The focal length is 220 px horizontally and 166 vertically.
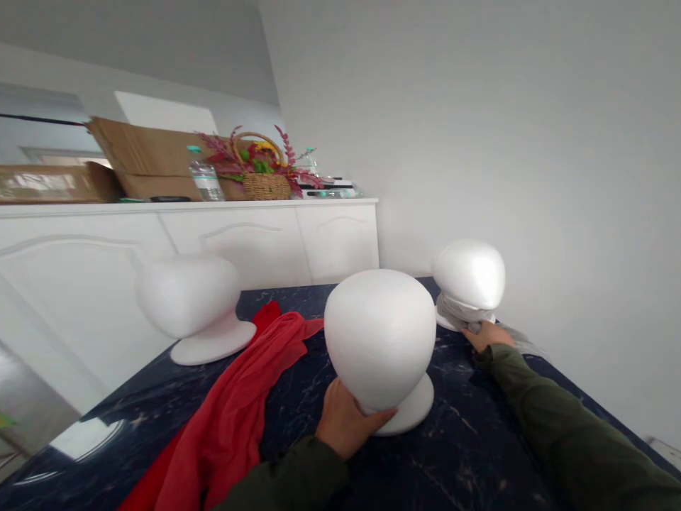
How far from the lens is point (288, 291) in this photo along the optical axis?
0.911 meters

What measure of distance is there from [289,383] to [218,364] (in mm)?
188

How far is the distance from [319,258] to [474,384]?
33.93 inches

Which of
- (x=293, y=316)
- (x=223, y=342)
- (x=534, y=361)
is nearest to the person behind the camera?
(x=534, y=361)

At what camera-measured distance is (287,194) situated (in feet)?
3.016

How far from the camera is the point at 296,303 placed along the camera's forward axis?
78.8 cm

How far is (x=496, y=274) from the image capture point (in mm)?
426

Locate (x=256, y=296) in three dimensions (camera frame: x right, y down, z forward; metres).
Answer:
(-0.293, 0.197, 0.889)

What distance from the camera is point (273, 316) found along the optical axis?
67.6 centimetres

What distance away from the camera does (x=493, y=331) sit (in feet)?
1.309

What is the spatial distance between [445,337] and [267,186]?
2.764 ft

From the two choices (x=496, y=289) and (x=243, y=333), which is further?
(x=243, y=333)

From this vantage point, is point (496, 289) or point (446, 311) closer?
point (496, 289)

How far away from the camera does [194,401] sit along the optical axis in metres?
0.440

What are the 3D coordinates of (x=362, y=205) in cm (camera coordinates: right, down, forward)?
(11.3, -31.8, 108.4)

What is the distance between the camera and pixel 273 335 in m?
0.539

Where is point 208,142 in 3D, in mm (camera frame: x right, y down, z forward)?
(-412, -484, 862)

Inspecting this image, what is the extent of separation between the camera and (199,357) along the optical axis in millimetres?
535

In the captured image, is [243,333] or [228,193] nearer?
[243,333]

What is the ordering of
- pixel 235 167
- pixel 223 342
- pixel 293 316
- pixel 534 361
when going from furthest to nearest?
pixel 235 167 → pixel 293 316 → pixel 223 342 → pixel 534 361

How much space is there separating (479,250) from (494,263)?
0.052 metres

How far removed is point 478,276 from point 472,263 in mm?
39

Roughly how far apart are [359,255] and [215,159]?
72.3 centimetres
